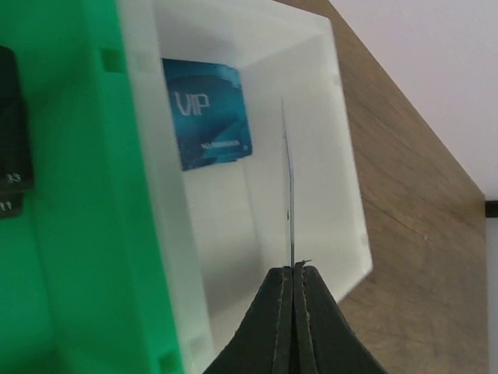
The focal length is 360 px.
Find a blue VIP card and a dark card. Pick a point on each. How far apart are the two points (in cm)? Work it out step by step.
Blue VIP card: at (207, 115), depth ≈ 20.0 cm
Dark card: at (8, 131), depth ≈ 12.8 cm
Offset across the image ≈ 5.7 cm
Depth offset = 20.0 − 12.8 = 7.2 cm
Straight-line distance = √(offset across the image² + depth offset²) = √(5.7² + 7.2²) = 9.2 cm
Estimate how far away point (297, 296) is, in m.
0.07
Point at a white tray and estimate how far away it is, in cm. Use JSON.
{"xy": [348, 174], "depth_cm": 19.6}
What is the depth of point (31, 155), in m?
0.14
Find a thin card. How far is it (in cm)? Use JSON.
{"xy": [288, 181], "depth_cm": 21.8}
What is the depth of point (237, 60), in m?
0.21
